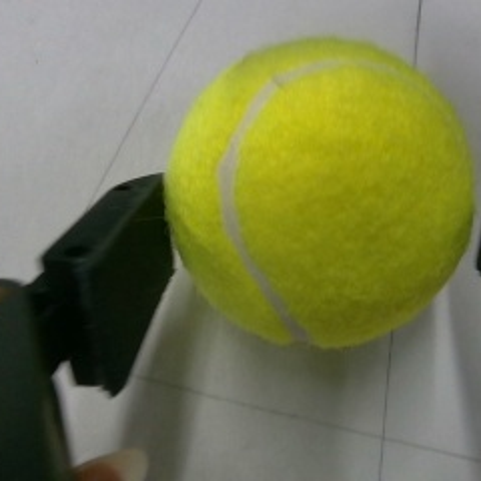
### Could a parallel gripper set to 4 cm close around the tennis ball at pixel column 321, row 169?
(A) No
(B) Yes
A

### What's the depth to the tennis ball at pixel column 321, row 169?
(A) 4 cm
(B) 11 cm
(C) 3 cm
(D) 7 cm
D

